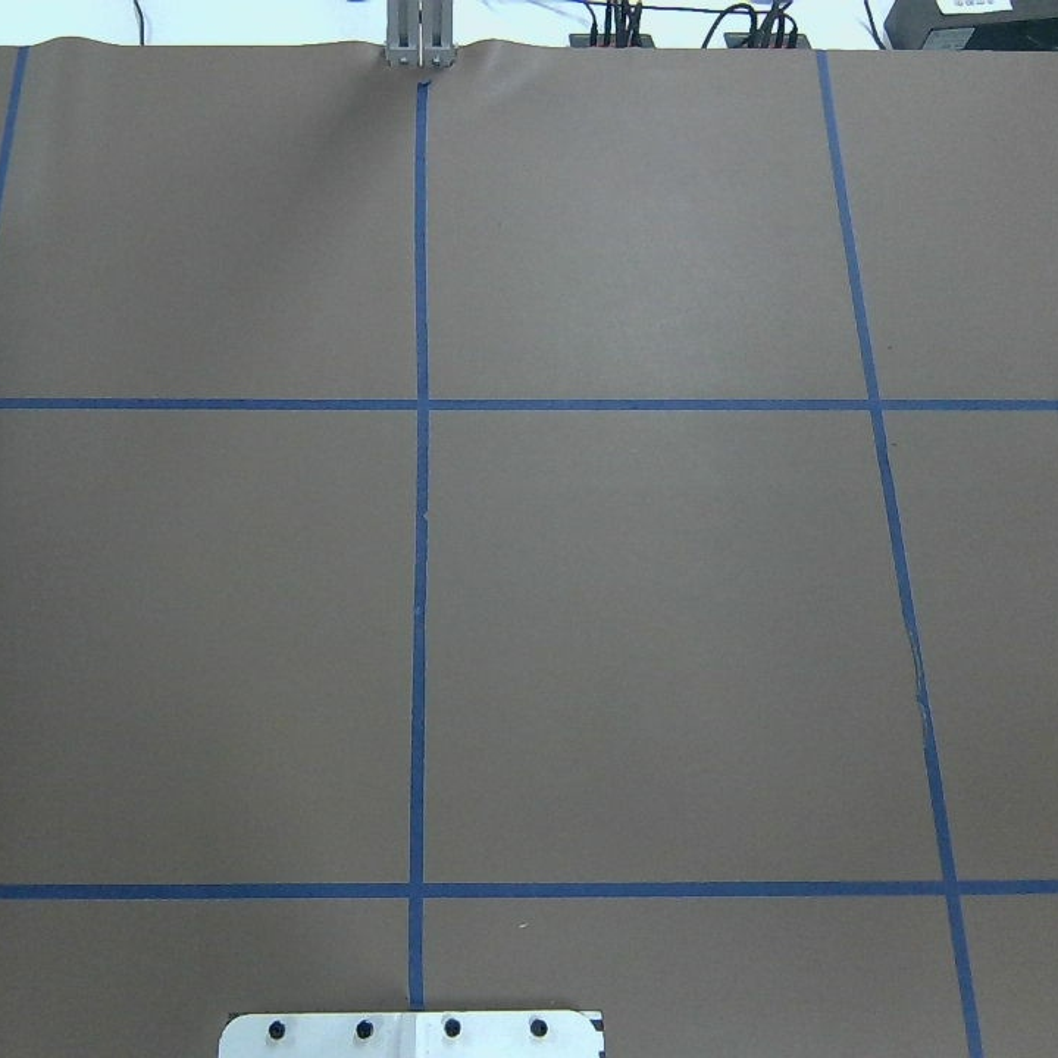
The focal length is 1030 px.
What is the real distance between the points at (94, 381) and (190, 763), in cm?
34.8
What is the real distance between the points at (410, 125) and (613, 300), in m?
0.277
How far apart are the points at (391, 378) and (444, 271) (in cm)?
12.2
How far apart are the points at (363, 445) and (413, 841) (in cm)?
33.2
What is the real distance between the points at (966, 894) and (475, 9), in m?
1.042
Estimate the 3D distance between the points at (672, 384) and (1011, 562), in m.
0.317
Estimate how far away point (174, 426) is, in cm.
89.2
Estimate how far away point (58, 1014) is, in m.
0.727
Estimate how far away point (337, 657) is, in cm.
82.4
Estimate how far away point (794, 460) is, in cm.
88.7
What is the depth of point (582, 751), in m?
0.796
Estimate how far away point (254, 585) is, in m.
0.843
